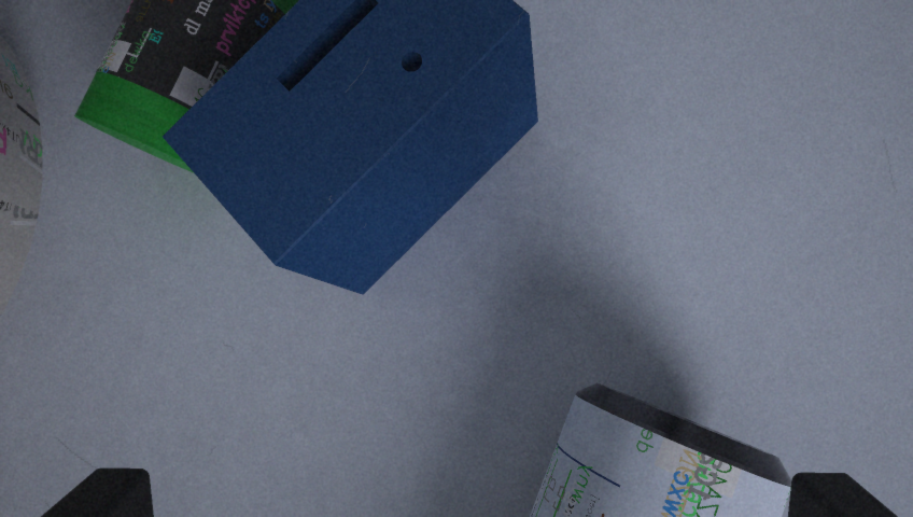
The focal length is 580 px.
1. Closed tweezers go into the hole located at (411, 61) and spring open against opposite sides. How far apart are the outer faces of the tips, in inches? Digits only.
0.2
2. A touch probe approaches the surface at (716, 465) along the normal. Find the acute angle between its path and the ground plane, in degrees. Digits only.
83
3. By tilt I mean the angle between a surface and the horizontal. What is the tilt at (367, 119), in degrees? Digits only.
0
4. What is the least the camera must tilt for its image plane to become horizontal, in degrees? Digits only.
14
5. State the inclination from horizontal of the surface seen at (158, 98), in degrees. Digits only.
30
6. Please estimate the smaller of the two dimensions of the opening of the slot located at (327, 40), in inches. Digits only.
0.2
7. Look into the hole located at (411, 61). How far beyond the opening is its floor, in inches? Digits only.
0.2
